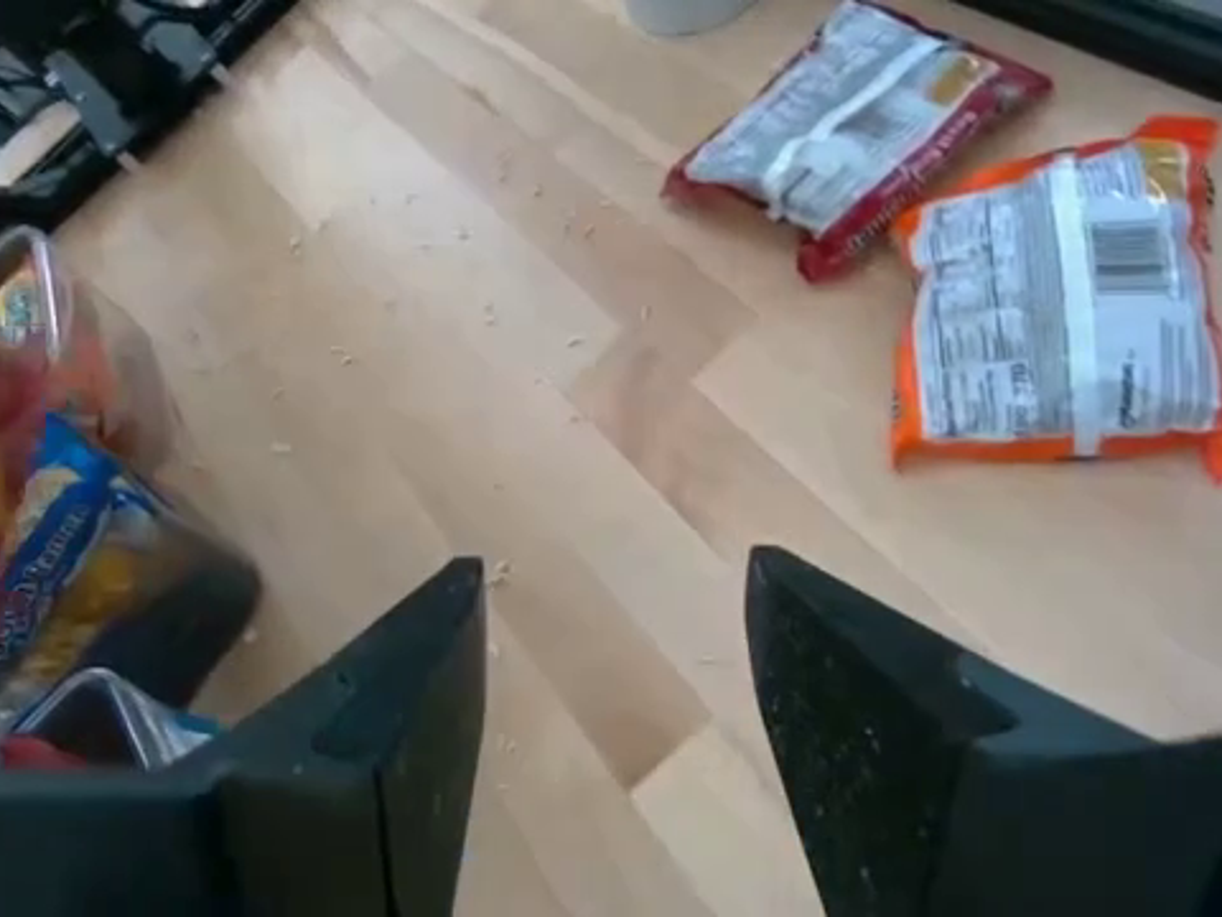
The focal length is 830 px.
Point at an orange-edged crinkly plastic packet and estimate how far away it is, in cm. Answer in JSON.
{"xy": [1062, 360], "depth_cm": 29.8}
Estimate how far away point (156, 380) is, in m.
0.563
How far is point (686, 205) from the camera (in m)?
0.443
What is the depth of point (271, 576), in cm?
45.4
